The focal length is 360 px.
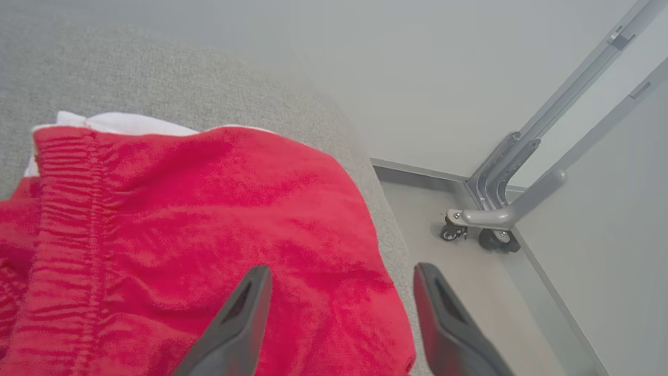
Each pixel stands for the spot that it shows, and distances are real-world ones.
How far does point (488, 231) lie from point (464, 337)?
89.1cm

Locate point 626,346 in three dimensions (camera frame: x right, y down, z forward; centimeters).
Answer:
(53.2, 28.3, 59.8)

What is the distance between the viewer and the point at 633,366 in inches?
22.96

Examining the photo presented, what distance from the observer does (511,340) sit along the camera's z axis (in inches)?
28.23

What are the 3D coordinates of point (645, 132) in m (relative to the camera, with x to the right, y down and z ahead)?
(0.549, -0.099, 0.637)

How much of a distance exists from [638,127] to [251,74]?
69.5cm

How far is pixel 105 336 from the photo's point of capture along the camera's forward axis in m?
0.09

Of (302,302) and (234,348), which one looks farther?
(302,302)

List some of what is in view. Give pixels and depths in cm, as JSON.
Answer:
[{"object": "garment", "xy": [163, 244], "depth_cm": 11.6}]

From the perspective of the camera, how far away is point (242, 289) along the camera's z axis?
0.09m

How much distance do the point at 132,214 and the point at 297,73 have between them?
568mm

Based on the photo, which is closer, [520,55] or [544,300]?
[520,55]

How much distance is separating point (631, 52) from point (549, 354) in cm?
64.2

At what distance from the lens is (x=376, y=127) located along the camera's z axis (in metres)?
0.77

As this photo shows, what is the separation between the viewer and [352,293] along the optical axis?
0.422 feet

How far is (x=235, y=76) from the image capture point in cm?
30.3

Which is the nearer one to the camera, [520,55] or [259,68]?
[259,68]

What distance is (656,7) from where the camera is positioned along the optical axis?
0.69 metres
